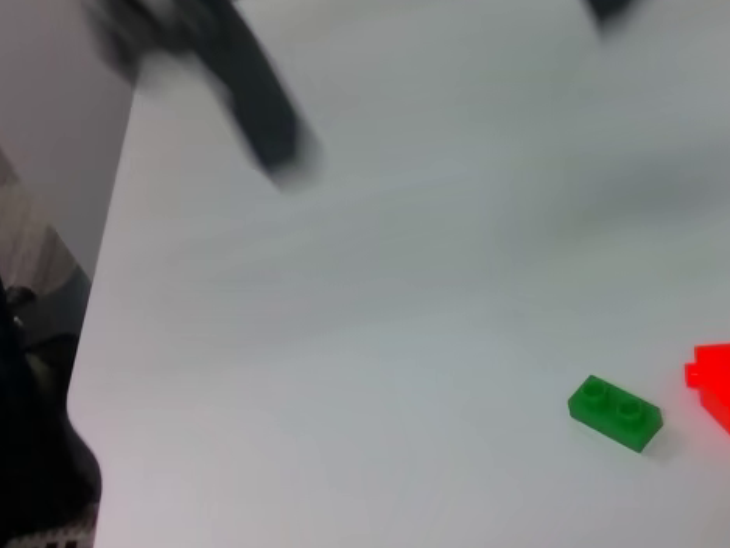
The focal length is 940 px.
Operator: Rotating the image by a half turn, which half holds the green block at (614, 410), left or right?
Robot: left
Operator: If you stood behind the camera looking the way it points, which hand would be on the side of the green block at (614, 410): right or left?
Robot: right
